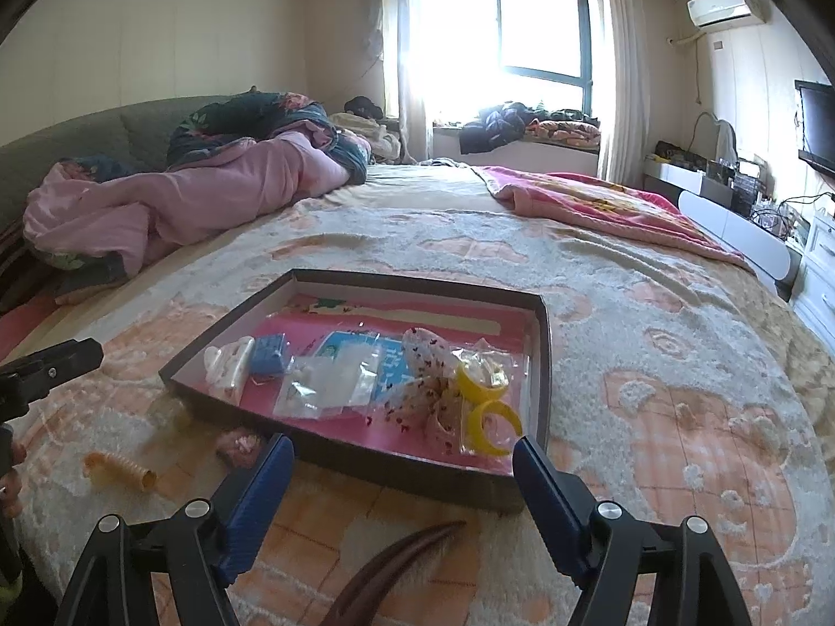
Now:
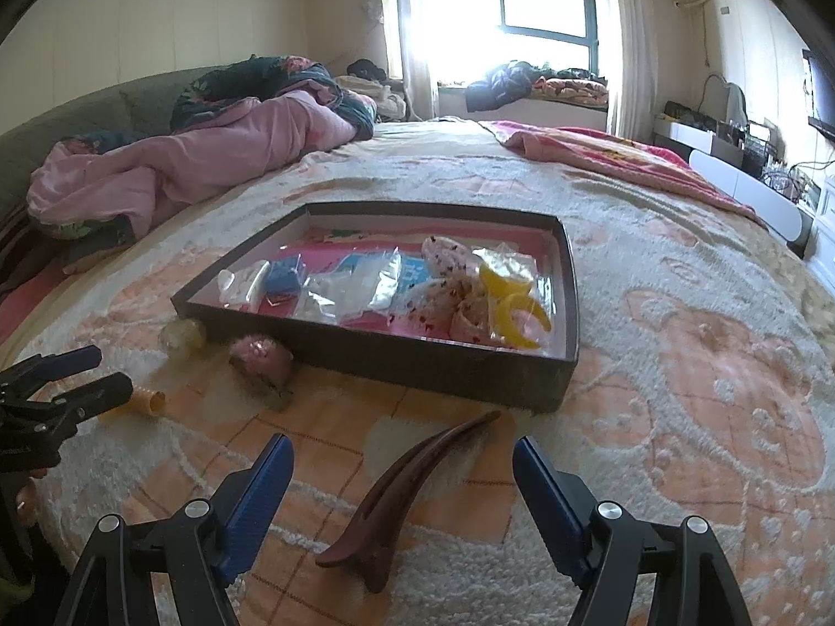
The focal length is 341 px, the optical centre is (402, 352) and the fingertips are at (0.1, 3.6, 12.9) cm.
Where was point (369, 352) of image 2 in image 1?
[347, 457]
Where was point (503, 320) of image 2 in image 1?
[474, 429]
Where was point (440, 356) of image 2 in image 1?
[412, 469]
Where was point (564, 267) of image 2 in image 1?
[543, 354]
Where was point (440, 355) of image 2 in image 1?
[412, 468]
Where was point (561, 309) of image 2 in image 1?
[536, 404]
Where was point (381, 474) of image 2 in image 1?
[356, 572]
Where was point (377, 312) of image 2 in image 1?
[356, 410]
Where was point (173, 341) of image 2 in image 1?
[162, 418]
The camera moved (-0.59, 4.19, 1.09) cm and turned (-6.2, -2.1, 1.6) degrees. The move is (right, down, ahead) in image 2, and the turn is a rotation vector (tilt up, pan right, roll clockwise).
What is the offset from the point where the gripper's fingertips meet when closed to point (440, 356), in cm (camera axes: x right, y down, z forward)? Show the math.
Match in image 1: (412, 469)
Lens distortion: too large to triangulate
Estimated depth ≈ 17.3 cm
Right of the camera = (x − centre x) × depth ÷ focal length = (440 − 402) × 17.3 ÷ 341 = 1.9 cm
Down from the camera = (y − centre y) × depth ÷ focal length = (356 − 352) × 17.3 ÷ 341 = 0.2 cm
Offset = (right, down, depth) − fingertips = (1.9, 0.2, 17.3) − (0.1, 3.6, 12.9) = (1.8, -3.4, 4.4) cm
Between the fingers? no
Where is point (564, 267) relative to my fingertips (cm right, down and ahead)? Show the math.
Match in image 1: (543, 354)
Lens distortion: too large to triangulate
Estimated depth ≈ 24.1 cm
Right of the camera ≈ 12.8 cm
Down from the camera ≈ -6.8 cm
Offset = (right, down, depth) − fingertips = (12.8, -6.8, 24.1) − (0.1, 3.6, 12.9) = (12.7, -10.4, 11.2) cm
Between the fingers? no
